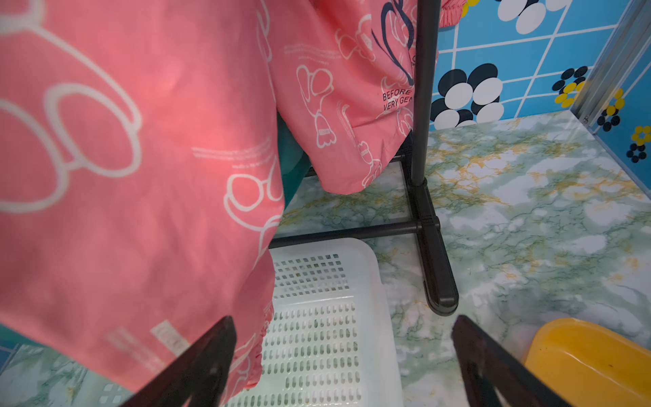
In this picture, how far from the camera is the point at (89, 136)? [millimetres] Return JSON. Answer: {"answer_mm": 66}
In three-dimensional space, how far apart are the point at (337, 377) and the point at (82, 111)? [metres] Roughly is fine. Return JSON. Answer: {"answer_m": 0.34}
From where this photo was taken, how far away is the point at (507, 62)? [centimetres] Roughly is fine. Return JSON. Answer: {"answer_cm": 43}
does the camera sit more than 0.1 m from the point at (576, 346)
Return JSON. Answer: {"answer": true}
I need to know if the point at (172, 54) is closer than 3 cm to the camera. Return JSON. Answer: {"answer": false}
